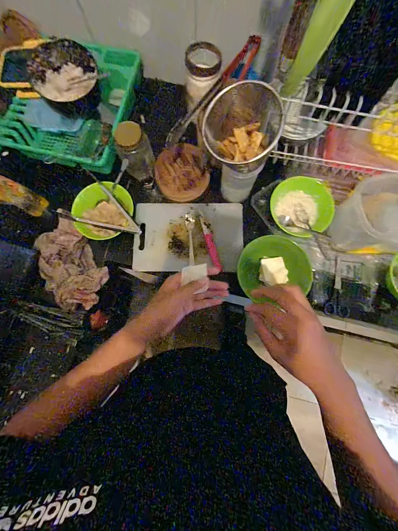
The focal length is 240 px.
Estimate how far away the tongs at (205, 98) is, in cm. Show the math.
Opposite edges: (168, 134), (260, 42)
Real span ≈ 31.0 cm
Span in the image = √((260 - 168)² + (134 - 42)²) = 130 px
Distance = focal length × real span / span in the image = 240 × 31.0 / 130 = 57.2 cm
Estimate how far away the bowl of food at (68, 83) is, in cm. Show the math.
Opposite edges: (67, 38), (67, 116)
Real span ≈ 20.5 cm
Span in the image = 116 - 38 = 78 px
Distance = focal length × real span / span in the image = 240 × 20.5 / 78 = 63.1 cm
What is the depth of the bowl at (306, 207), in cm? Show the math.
Opposite edges: (269, 207), (335, 207)
Real span ≈ 16.6 cm
Span in the image = 335 - 269 = 66 px
Distance = focal length × real span / span in the image = 240 × 16.6 / 66 = 60.4 cm
